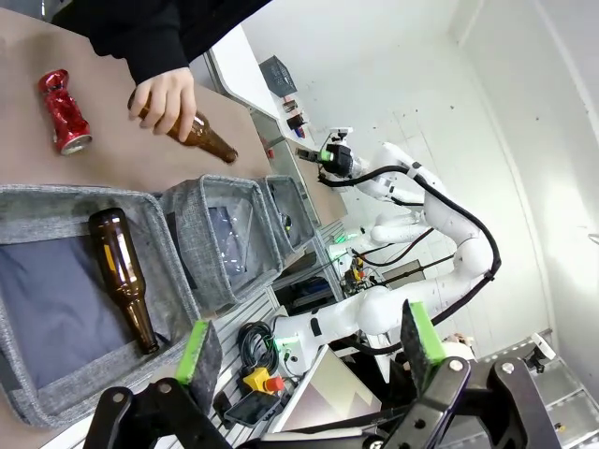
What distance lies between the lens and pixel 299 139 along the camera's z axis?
2.41 meters

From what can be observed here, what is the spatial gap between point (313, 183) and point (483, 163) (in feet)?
7.38

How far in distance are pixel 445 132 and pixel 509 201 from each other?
107.3 centimetres

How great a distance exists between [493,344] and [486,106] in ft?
9.37

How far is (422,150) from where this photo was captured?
352.9 centimetres

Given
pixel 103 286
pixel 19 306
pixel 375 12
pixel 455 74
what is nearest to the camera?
pixel 19 306

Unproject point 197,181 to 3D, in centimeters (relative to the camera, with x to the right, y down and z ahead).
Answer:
(-16.3, -7.6, 52.0)

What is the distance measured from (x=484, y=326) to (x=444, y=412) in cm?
432.3

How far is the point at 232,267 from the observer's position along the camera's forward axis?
0.71 meters

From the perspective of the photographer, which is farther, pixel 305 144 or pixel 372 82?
pixel 372 82

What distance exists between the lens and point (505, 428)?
0.07 metres

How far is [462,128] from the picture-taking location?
10.975ft

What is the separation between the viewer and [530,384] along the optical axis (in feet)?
0.26

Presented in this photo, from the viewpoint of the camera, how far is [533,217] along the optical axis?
319.1 cm

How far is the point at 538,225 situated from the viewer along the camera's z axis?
3.12 m

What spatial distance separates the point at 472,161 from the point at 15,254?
153.49 inches

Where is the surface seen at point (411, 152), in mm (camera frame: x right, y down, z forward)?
(1242, -863, 3572)

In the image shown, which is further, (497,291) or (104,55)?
(497,291)

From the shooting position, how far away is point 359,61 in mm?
3516

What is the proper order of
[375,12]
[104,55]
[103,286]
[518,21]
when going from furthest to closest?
[375,12] > [518,21] > [104,55] > [103,286]

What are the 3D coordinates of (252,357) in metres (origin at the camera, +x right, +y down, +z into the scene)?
(-0.130, 0.352, 0.884)

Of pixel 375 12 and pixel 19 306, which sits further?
pixel 375 12

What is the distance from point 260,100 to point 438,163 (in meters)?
2.65
